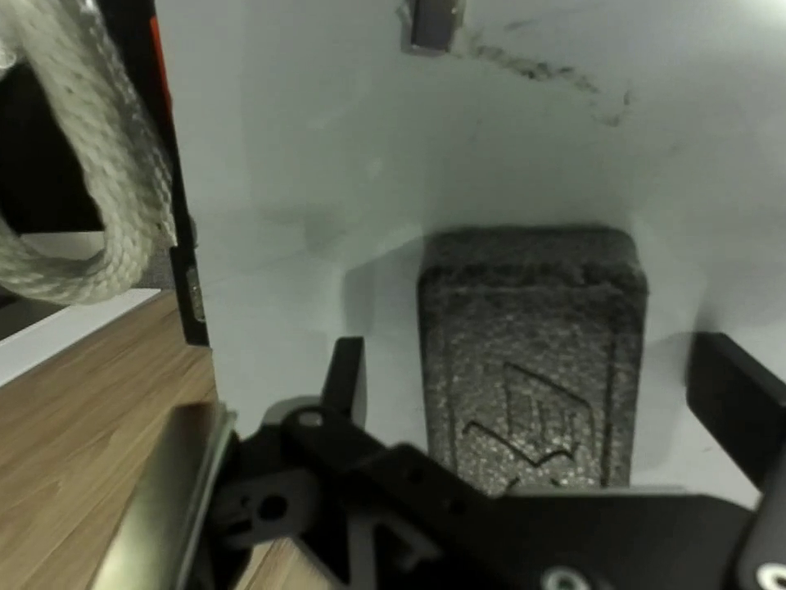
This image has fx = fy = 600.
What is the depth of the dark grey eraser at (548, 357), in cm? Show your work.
Actual span ≈ 5.0 cm
Edge pixels: (422, 363), (641, 354)
Apparent span = sqrt((641 - 422)^2 + (363 - 354)^2) = 219 px
Depth = focal length * actual span / apparent span = 600 * 5.0 / 219 = 13.7 cm
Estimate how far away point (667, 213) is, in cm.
14.7
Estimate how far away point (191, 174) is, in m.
0.167
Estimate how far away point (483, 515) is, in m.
0.082
